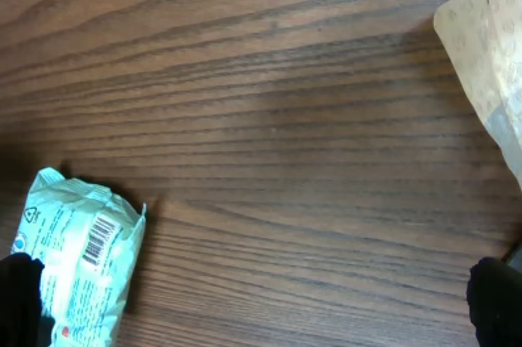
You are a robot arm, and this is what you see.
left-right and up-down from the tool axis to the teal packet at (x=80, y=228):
4 inches left / 3 inches down
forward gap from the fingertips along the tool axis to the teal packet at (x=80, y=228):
5 inches
